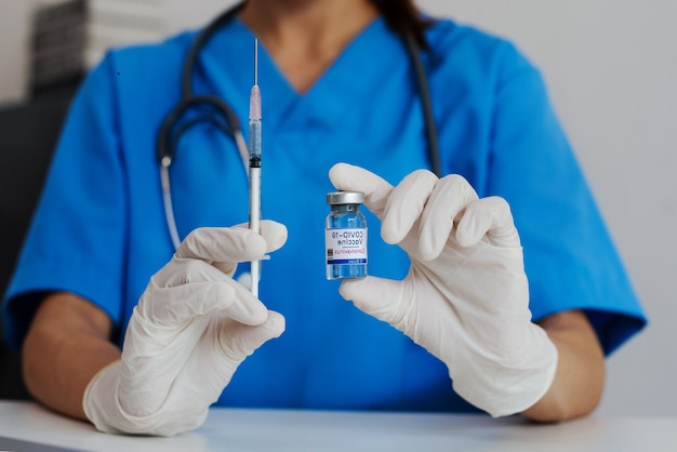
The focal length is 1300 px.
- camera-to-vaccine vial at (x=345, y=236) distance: 62.6 cm
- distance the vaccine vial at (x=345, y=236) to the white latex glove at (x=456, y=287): 8.7 cm
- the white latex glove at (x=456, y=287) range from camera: 68.3 cm
